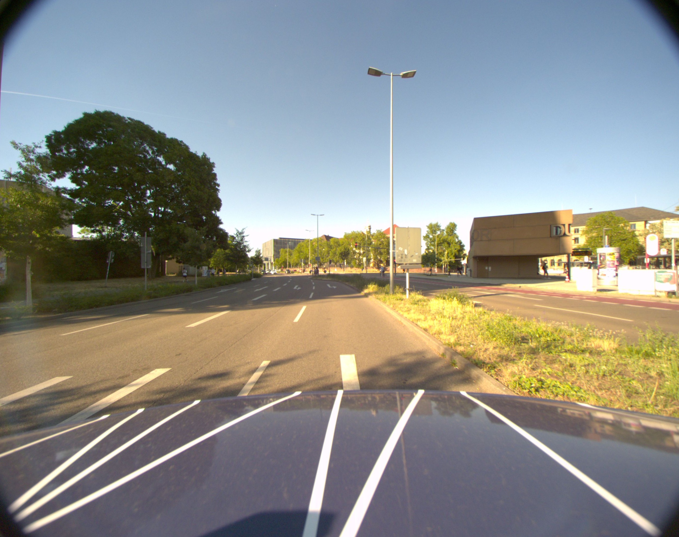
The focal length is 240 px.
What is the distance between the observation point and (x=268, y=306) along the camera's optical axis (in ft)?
35.8

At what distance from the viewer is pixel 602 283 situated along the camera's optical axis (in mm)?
17573

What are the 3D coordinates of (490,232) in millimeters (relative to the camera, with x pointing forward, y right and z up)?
(28549, 17901, 4652)

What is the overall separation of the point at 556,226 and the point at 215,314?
1312 inches

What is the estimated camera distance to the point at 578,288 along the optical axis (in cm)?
1497

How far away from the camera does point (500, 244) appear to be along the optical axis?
28.1 metres

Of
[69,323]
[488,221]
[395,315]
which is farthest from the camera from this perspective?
[488,221]

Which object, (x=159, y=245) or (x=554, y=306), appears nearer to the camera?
(x=554, y=306)

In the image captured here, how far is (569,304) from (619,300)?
9.55 feet

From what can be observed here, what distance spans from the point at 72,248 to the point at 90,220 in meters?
22.1

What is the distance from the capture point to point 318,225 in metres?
47.1

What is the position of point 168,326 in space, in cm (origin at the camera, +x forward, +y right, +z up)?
(772, -557, -177)

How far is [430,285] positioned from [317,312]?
52.7 feet

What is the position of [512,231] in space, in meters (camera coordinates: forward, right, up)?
(27.57, 19.82, 4.60)

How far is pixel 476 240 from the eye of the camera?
2926cm

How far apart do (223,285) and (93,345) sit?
19423 mm

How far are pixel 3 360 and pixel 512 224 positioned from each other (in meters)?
35.8

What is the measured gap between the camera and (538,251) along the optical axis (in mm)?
26565

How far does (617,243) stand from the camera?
249 ft

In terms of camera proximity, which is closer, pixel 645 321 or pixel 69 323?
pixel 645 321

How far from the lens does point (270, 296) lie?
15.4 m

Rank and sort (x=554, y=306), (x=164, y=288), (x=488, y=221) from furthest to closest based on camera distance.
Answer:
(x=488, y=221)
(x=164, y=288)
(x=554, y=306)

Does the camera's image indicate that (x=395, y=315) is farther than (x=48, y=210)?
No
